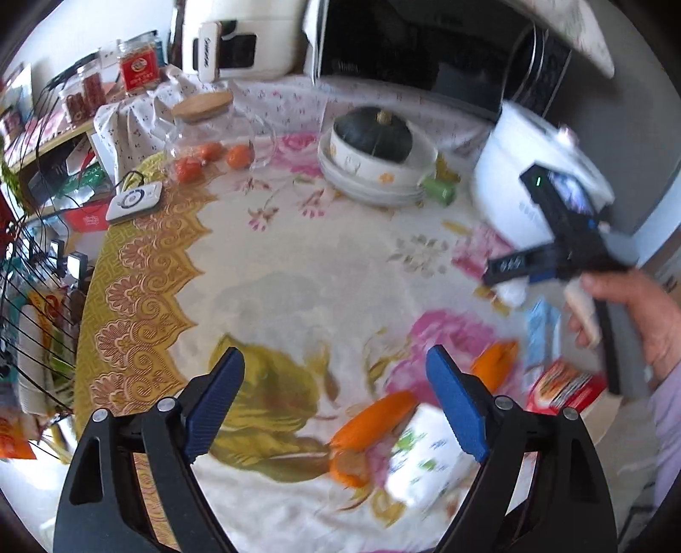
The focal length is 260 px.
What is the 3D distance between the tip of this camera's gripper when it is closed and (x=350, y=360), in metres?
0.11

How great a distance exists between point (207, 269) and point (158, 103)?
0.39 meters

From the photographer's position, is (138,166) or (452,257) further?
(138,166)

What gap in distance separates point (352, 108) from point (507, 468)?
0.49 metres

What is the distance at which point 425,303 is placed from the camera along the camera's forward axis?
27.7 cm

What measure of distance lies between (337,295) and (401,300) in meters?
0.07

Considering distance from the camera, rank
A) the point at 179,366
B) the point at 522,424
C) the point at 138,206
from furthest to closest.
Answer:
the point at 138,206
the point at 179,366
the point at 522,424

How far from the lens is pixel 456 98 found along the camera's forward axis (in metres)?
0.35

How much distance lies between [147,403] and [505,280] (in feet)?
1.19

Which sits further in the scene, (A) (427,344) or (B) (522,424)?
(A) (427,344)

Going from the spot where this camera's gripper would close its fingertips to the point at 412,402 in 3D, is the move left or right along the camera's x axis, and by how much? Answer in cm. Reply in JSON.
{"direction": "right", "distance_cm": 6.8}

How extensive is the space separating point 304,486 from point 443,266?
11.16 inches

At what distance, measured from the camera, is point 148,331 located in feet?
0.71

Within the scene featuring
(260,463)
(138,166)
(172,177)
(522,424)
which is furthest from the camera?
(138,166)

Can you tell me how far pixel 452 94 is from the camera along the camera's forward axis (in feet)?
1.13

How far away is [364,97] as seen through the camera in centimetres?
37.6

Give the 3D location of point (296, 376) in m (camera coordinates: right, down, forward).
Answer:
(-0.034, 0.085, 0.222)

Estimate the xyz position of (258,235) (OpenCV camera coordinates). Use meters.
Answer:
(-0.091, -0.055, 0.299)

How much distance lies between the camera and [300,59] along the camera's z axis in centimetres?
38.5

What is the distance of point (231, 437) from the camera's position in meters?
0.18

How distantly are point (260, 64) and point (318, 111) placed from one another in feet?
0.51

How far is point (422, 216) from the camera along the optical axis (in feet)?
1.15

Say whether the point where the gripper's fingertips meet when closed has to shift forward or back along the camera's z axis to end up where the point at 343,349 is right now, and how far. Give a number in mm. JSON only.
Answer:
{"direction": "forward", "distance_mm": 111}

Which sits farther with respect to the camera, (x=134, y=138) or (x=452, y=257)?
(x=134, y=138)

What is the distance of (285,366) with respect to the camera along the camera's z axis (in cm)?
22.5

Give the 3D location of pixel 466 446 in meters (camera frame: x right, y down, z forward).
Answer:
(0.044, 0.056, 0.068)

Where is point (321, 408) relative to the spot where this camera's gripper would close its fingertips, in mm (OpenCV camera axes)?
(-12, 76, 79)
